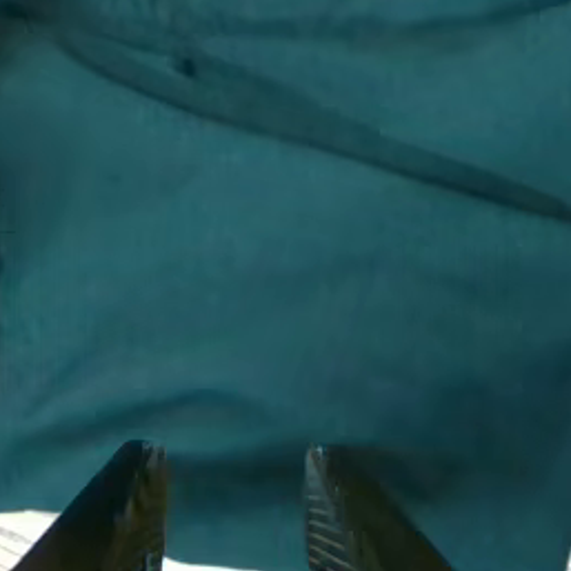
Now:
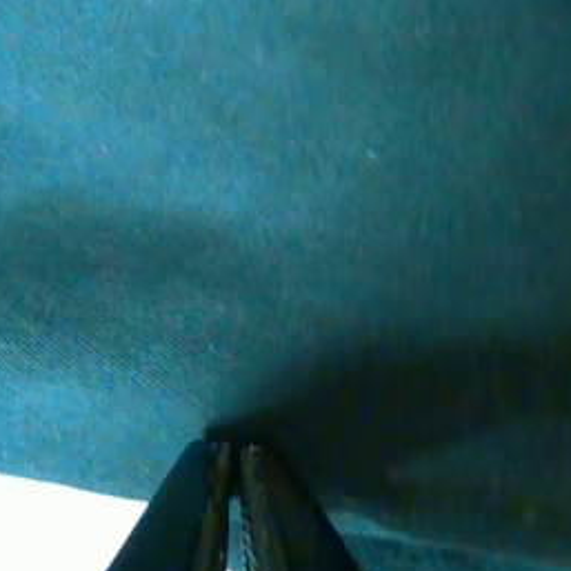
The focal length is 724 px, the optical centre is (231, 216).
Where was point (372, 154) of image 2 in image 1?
[405, 400]
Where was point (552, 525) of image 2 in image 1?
[495, 561]
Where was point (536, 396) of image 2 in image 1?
[482, 502]
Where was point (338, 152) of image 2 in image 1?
[391, 399]
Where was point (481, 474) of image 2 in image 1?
[463, 539]
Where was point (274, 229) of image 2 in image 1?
[365, 433]
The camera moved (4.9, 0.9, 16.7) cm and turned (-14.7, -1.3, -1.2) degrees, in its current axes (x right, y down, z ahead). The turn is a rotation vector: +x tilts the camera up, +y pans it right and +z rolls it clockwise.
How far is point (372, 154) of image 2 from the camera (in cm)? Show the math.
In image 1: (405, 400)
Lens distortion: small
Without the rotation = (405, 400) rotated by (14.7, 1.3, 1.2) degrees = (415, 215)
Shift in y = 215 - 154 = 61 px
Pixels from centre = 215 - 216 = -1 px
Depth = (focal length * move down - pixels from centre * move ahead) / shift = (724 * 0.9 - (-1) * 16.7) / 61 = (651.6 - (-16.7)) / 61 = 668.3 / 61 = 11.0 cm
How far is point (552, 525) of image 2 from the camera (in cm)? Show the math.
In image 1: (495, 561)
Lens distortion: small
Without the rotation = (495, 561) rotated by (14.7, 1.3, 1.2) degrees = (486, 361)
Shift in y = 361 - 525 = -164 px
Pixels from centre = 361 - 216 = 145 px
Depth = (focal length * move down - pixels from centre * move ahead) / shift = (724 * 0.9 - 145 * 16.7) / (-164) = (651.6 - 2421.5) / (-164) = -1769.9 / (-164) = 10.8 cm
